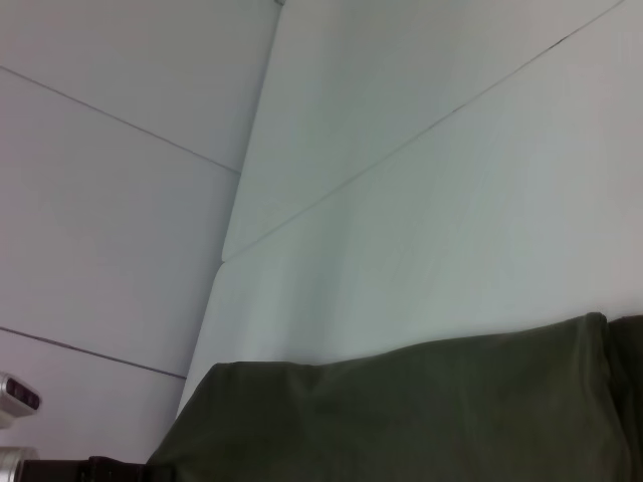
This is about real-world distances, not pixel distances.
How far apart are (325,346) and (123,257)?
0.533m

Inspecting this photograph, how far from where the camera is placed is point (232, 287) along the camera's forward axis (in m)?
0.982

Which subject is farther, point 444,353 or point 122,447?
point 122,447

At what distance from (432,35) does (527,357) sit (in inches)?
17.02

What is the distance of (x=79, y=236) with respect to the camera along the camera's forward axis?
1.018 metres

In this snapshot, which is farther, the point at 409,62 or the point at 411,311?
the point at 409,62

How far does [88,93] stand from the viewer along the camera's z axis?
1085mm

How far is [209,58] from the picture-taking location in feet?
4.019

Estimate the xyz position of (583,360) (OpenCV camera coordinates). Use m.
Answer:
(0.143, 0.066, 0.344)

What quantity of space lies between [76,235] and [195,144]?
0.284 metres

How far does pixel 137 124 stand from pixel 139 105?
0.037m

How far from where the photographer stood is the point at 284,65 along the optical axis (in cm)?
116.8

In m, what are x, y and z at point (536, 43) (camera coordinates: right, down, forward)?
(0.175, -0.168, 0.517)

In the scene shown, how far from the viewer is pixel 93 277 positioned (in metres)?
1.014

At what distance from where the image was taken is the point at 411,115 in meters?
0.661

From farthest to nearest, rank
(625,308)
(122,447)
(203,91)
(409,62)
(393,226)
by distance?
(203,91)
(122,447)
(409,62)
(393,226)
(625,308)

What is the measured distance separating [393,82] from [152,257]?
55.8cm

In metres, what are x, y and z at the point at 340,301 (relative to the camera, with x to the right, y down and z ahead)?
(0.014, 0.063, 0.654)

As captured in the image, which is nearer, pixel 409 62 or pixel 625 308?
pixel 625 308

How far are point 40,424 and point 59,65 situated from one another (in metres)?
0.601

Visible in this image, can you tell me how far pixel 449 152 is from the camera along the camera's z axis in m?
0.571

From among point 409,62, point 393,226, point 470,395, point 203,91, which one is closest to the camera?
point 470,395

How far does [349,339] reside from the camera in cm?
60.9
